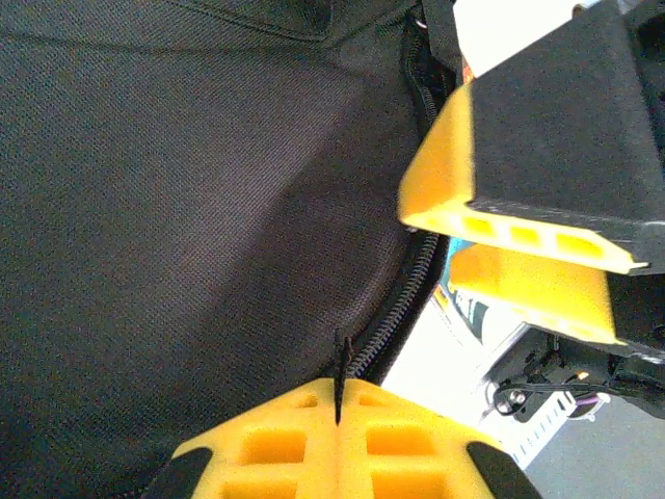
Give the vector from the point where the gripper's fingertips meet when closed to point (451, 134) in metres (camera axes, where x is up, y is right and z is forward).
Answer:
(0.063, 0.027, 0.006)

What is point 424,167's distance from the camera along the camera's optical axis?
112 mm

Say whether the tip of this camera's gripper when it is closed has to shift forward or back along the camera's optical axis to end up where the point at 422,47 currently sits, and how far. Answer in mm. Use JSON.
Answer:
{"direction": "forward", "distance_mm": 129}

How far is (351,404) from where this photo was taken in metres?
0.077

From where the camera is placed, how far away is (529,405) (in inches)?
15.72

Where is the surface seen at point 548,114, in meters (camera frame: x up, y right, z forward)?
(0.029, 0.046, 0.087)

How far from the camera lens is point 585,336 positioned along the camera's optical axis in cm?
14.6

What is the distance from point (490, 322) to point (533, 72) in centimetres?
31.9

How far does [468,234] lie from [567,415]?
1.422 ft

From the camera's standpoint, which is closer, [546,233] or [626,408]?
[546,233]

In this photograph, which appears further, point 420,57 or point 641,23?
point 420,57

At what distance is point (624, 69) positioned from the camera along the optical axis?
0.084 metres

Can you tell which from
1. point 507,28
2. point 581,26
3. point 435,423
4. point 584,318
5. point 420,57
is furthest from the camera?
point 507,28

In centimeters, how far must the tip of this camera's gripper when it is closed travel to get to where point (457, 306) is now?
28.2

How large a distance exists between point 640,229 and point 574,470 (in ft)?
1.623

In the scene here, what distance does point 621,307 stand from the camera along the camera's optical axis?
14.0 cm

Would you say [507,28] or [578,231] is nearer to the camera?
[578,231]

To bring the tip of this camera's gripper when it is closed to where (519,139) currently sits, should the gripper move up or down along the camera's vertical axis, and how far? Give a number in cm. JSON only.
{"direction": "up", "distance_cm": 5.9}

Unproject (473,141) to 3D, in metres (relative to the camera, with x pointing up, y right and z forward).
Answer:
(0.025, 0.033, 0.095)

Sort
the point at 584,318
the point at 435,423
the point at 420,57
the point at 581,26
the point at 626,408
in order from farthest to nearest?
the point at 626,408, the point at 420,57, the point at 584,318, the point at 581,26, the point at 435,423

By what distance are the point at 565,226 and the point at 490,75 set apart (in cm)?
4.5

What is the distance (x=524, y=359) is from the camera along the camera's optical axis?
391 millimetres

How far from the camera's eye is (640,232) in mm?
71

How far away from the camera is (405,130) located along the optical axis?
21.8 centimetres

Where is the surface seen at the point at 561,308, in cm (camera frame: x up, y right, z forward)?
(-2.2, 8.3, 14.8)

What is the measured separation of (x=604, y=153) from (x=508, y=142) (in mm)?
19

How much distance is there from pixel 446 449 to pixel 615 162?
6.0 centimetres
